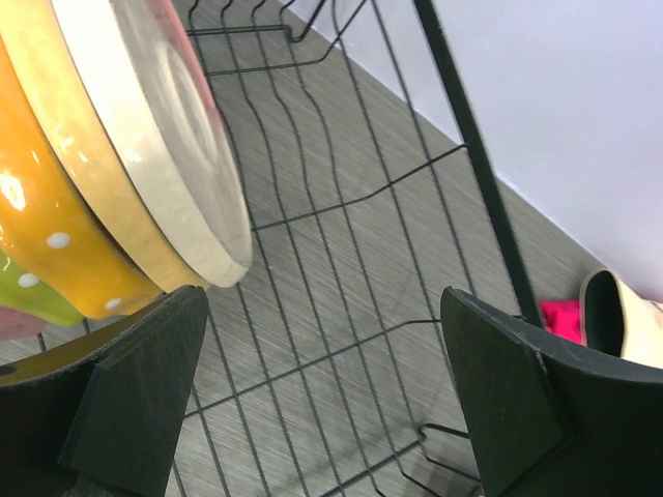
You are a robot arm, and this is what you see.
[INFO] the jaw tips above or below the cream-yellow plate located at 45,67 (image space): Below
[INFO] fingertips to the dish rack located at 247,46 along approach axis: 29 cm
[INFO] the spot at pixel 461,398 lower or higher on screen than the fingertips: Lower
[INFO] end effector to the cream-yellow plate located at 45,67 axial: 5 cm
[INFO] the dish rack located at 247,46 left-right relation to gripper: Left
